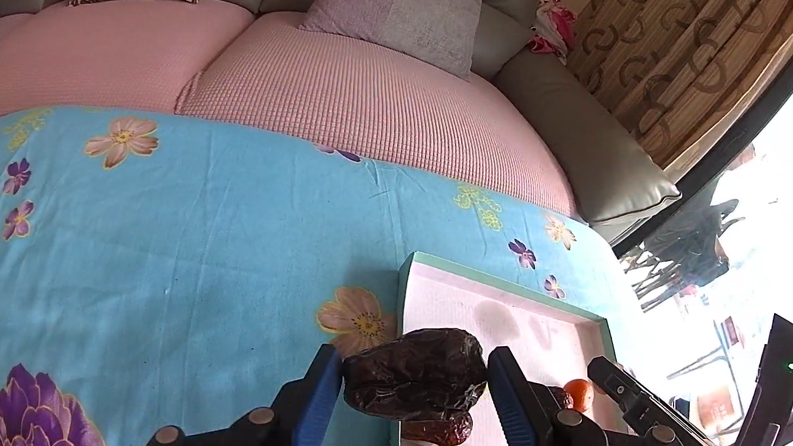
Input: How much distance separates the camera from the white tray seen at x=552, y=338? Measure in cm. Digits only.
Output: 36.7
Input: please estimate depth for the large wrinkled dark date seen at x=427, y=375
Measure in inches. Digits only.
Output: 4.4
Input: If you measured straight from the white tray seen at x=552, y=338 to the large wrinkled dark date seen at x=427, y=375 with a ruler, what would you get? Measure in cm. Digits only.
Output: 30.5
